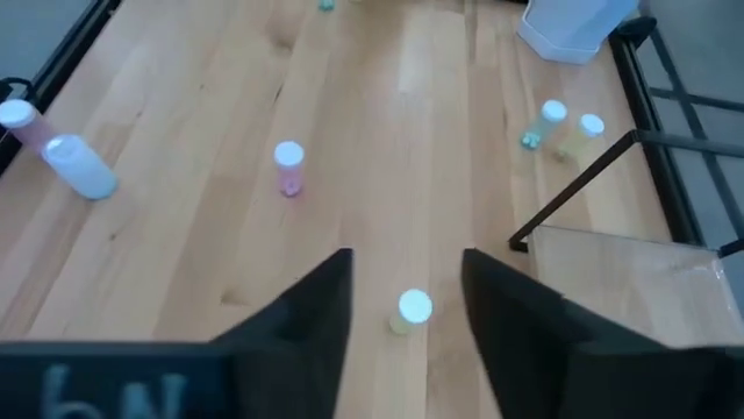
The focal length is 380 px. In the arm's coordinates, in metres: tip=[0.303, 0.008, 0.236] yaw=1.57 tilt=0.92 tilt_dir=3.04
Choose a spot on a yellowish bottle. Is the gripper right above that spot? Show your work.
Yellowish bottle: at (409, 313)
Spot straight below the gripper: (342, 385)
Error right in the picture ≈ 0.045 m
Error up in the picture ≈ 0.044 m
Picture right, in the arm's axes = (cos(yaw), sin(yaw)) = (cos(1.57), sin(1.57)) = (0.001, 1.000)
Picture up, in the arm's axes = (-sin(yaw), cos(yaw)) = (-1.000, 0.001)
Move = error right × picture right + error up × picture up = 0.045 × (0.001, 1.000) + 0.044 × (-1.000, 0.001) = (-0.044, 0.045) m
New position = tip + move = (0.303, 0.008) + (-0.044, 0.045) = (0.259, 0.053) m
Length of the move = √((-0.044)² + 0.045²) = 0.063 m
Lined up (within 0.02 m)? 0.063 ≥ 0.02, so no
